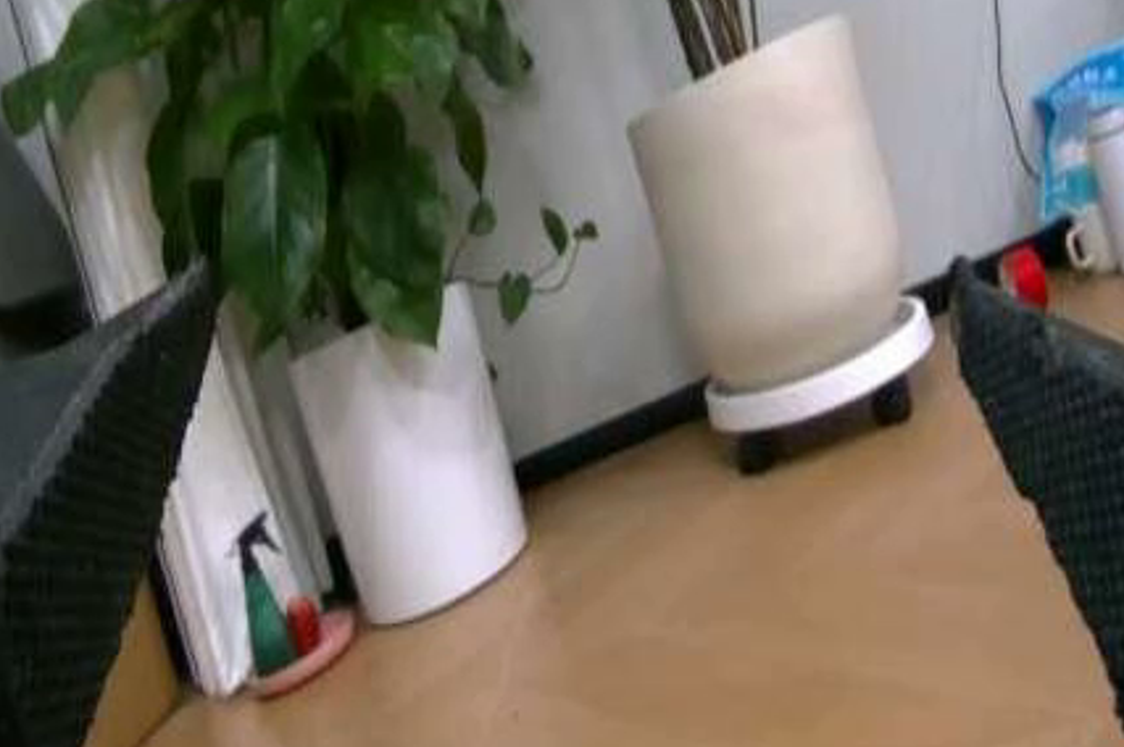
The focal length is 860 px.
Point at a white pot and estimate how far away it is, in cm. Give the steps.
Location: (401, 414)
Opposite edges: (324, 482), (502, 432)
Span in pixels = sqrt((502 - 324)^2 + (482 - 432)^2) = 185 px
True span: about 34.9 cm
Distance = focal length * true span / span in pixels = 860 * 34.9 / 185 = 162.2 cm
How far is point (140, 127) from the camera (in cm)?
168.8
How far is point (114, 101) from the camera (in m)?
1.66
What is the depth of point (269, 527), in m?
1.73
